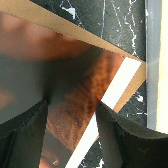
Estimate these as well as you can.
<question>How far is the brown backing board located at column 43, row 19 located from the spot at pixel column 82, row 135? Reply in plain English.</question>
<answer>Somewhere around 127mm.</answer>
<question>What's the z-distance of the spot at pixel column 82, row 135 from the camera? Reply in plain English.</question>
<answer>I'd estimate 174mm.</answer>
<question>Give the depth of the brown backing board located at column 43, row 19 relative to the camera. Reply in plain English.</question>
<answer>Estimated at 111mm.</answer>
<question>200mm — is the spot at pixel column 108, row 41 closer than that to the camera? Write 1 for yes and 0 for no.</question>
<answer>1</answer>
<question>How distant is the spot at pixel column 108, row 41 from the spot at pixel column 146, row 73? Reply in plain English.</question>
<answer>It comes to 47mm.</answer>
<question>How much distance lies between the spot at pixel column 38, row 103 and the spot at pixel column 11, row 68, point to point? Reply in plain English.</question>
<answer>Straight line: 39mm.</answer>
